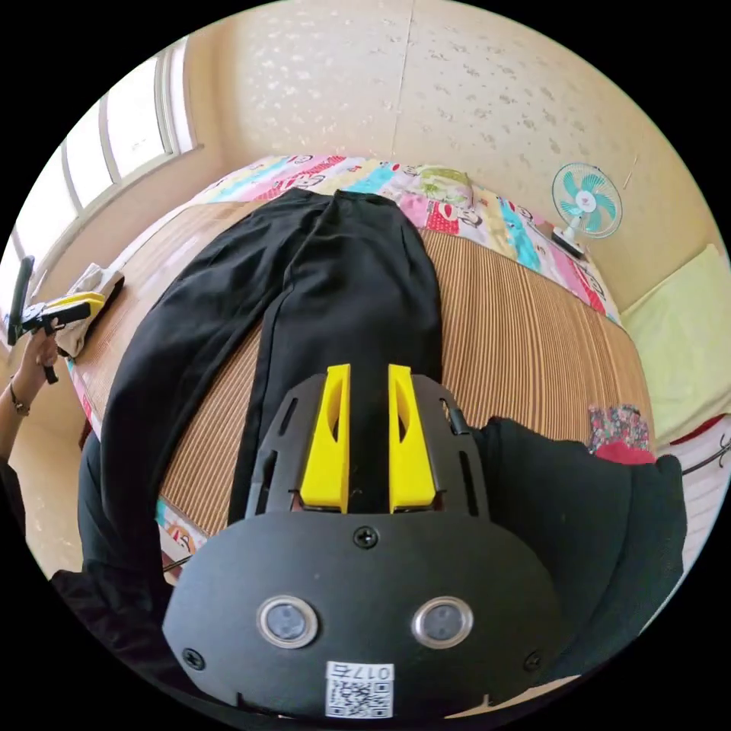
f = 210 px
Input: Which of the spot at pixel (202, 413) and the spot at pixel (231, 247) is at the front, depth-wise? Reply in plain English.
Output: When the spot at pixel (202, 413) and the spot at pixel (231, 247) are compared by distance to the camera, the closer is the spot at pixel (202, 413).
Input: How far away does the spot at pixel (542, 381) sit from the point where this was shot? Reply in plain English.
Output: Relative to the camera, the spot at pixel (542, 381) sits at a depth of 27.3 centimetres.
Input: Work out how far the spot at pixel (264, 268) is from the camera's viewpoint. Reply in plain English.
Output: The spot at pixel (264, 268) has a depth from the camera of 31.5 centimetres.
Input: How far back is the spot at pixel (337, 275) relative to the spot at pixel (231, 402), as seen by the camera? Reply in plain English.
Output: Along the optical axis, the spot at pixel (337, 275) is offset behind the spot at pixel (231, 402) by 7.7 centimetres.
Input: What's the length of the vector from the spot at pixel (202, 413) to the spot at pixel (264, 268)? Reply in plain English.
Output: Taking depth into account, the spot at pixel (202, 413) and the spot at pixel (264, 268) are 25.2 centimetres apart.
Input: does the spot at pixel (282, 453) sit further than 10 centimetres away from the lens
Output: no
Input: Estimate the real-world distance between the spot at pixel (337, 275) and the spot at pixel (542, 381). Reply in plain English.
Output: The segment joining the spot at pixel (337, 275) and the spot at pixel (542, 381) has a length of 37.3 centimetres.
